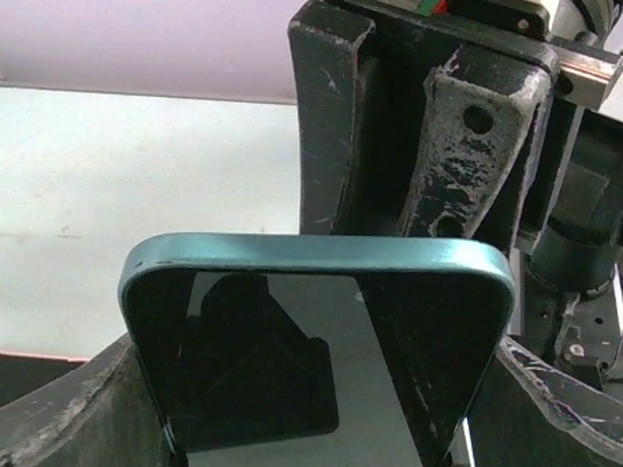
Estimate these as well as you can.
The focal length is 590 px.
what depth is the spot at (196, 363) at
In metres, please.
That's 0.108 metres.
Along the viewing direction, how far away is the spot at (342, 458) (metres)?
About 0.132 metres from the camera.
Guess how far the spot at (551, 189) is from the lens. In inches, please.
Roughly 6.9 inches from the viewpoint.
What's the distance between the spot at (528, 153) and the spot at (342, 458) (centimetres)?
Looks like 8.3 centimetres.
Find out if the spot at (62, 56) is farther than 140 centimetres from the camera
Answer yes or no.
no
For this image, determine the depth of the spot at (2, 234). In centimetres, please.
It's 56.9 centimetres away.
